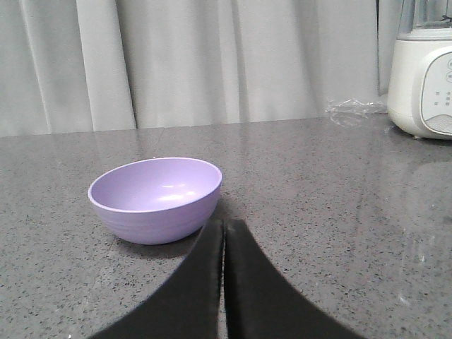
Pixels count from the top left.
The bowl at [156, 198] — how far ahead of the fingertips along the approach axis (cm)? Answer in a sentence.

The bowl at [156, 198] lies ahead of the gripper tips, along the gripper axis, by 26.1 cm.

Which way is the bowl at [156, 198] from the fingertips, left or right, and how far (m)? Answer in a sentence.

With respect to the gripper tips, the lateral displacement of the bowl at [156, 198] is 0.076 m left.

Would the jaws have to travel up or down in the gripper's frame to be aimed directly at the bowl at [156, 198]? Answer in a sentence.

For pointing at the bowl at [156, 198], the required vertical shift in the tool frame is down.

